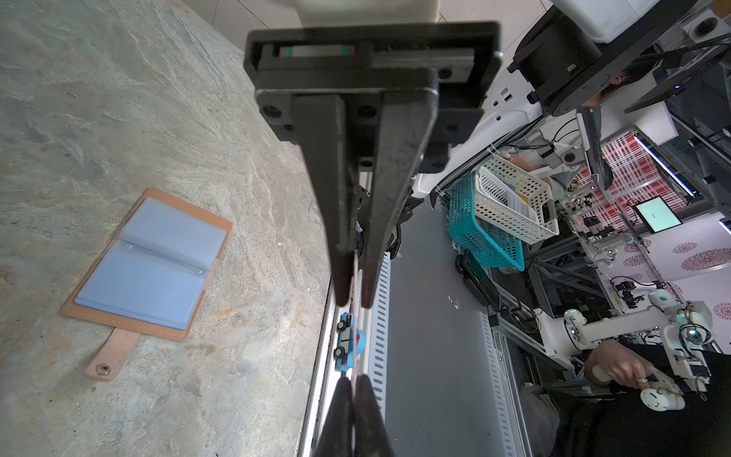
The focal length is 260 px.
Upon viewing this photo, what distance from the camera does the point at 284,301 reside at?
37.1 centimetres

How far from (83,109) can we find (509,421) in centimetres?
91.0

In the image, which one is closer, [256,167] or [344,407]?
[344,407]

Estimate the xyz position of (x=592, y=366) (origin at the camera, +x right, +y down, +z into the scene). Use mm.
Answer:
(659, 326, 703)

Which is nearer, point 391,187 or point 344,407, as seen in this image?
point 344,407

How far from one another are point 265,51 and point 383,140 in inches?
2.22

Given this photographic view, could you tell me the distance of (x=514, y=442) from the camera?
55.6 centimetres

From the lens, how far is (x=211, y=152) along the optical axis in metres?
0.40

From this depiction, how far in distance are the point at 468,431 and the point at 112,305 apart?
0.58 m

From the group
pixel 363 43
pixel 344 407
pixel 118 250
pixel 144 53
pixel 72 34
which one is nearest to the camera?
pixel 344 407

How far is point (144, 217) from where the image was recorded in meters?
0.30

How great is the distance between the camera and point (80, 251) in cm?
25.8

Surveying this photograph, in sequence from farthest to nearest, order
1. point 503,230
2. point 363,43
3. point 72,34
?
point 503,230 → point 72,34 → point 363,43

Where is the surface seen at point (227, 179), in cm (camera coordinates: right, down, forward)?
(-19.8, -8.7, 40.0)

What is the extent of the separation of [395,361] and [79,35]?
0.66 metres

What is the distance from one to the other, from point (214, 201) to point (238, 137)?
142 mm

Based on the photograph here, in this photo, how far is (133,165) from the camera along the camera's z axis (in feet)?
1.06

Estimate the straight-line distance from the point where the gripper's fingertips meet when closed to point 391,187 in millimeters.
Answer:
72

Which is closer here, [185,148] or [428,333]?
[185,148]

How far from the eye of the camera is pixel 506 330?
2.373 ft

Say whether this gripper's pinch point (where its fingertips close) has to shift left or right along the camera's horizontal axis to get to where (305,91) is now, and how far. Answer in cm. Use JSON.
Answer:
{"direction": "left", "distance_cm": 1.9}

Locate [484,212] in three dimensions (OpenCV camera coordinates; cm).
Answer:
(39.9, -7.8, 78.3)

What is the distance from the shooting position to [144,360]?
0.25 metres

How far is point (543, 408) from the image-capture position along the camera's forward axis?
697 millimetres

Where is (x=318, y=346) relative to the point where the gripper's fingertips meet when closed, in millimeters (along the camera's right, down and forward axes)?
(-52, 96, 281)

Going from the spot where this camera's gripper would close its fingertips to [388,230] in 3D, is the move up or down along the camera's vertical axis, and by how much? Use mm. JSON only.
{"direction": "up", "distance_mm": 54}

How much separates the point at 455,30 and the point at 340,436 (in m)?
0.13
